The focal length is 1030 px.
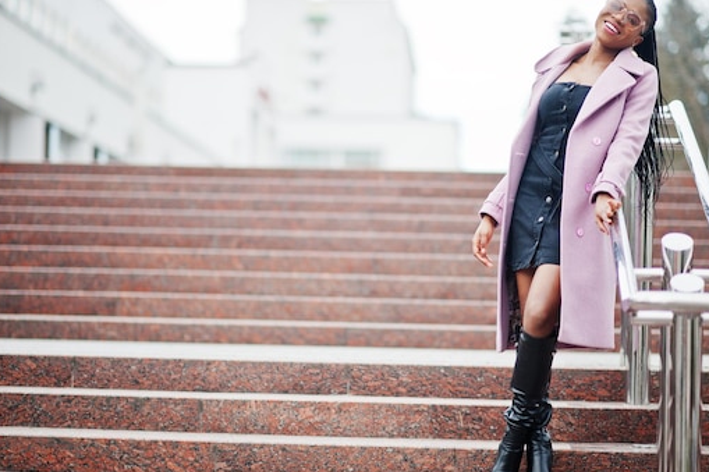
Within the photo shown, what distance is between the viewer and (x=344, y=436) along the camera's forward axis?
14.7 feet

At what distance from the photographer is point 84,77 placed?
2185 centimetres

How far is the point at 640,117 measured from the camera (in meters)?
3.78

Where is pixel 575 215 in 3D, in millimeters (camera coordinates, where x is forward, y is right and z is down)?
(3773, 816, -77)

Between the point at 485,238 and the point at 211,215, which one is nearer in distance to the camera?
the point at 485,238

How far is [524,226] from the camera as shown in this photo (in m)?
3.94

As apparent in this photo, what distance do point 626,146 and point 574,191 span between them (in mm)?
245

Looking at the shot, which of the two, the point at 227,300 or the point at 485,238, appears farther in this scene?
the point at 227,300

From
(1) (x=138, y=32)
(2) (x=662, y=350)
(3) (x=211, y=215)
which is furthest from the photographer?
(1) (x=138, y=32)

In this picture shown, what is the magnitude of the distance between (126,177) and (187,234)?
1.95 m

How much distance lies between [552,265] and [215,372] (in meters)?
1.78

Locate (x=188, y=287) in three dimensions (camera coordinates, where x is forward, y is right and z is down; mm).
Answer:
(7005, -1124, 349)

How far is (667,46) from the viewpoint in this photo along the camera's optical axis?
34.5 metres

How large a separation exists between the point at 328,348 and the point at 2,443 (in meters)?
2.01

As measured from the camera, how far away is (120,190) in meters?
9.34

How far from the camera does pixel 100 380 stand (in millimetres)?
4898

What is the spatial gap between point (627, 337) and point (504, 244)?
0.97m

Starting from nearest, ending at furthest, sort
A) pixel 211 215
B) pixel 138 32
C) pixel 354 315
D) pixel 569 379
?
pixel 569 379
pixel 354 315
pixel 211 215
pixel 138 32

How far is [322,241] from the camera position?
25.8 feet

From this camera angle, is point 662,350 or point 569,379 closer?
point 662,350

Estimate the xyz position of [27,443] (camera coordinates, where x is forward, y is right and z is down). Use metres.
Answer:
(4.34, -1.37, 0.87)

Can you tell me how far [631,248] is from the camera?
15.2ft

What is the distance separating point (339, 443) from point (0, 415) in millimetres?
1547
